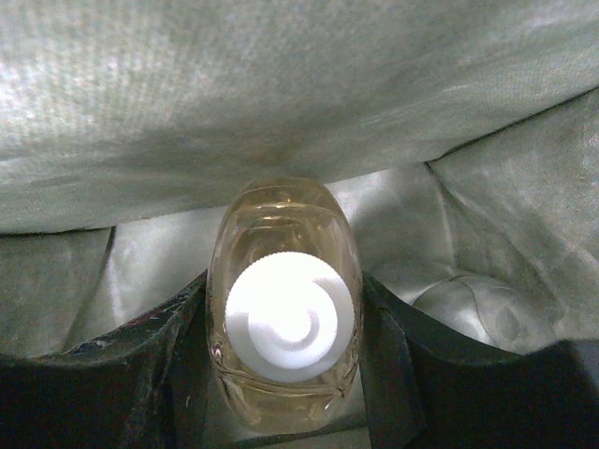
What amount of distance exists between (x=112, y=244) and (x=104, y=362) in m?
0.228

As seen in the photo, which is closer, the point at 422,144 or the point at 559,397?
the point at 559,397

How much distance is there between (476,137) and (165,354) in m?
0.163

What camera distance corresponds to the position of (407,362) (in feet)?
0.261

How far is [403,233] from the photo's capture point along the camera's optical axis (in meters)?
0.267

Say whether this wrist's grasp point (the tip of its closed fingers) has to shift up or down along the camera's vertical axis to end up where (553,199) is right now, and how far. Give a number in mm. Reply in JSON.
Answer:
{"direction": "up", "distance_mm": 31}

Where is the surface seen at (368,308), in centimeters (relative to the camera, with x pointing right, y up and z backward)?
(2.2, -2.6, -11.9)

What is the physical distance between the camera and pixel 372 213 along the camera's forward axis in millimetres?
268

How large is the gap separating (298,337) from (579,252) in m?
0.118

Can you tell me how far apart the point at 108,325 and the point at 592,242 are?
0.288 meters

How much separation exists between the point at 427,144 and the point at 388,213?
9.1cm

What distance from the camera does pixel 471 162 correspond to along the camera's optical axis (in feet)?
0.606

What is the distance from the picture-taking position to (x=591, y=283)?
0.447 feet

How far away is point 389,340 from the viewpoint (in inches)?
3.69

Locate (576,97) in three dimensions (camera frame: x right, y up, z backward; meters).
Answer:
(0.089, 0.042, -0.116)

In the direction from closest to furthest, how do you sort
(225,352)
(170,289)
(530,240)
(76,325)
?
(225,352), (530,240), (76,325), (170,289)

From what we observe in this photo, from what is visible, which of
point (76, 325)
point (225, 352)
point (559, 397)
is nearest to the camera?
point (559, 397)

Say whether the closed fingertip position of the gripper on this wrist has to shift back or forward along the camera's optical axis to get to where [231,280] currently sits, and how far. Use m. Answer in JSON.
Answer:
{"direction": "back", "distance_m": 0.042}

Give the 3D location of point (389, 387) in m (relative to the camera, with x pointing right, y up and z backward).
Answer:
(0.023, -0.041, -0.093)

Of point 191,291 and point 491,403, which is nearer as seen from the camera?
point 491,403

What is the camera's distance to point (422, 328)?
0.295 feet

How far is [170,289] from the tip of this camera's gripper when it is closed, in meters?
0.151

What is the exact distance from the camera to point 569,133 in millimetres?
119

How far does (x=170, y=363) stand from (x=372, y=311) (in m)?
0.059

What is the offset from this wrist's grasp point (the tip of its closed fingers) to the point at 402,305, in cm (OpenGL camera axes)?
(3.4, -0.3, 4.2)

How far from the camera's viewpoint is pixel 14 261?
157mm

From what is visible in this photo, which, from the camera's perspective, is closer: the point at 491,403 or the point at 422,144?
the point at 491,403
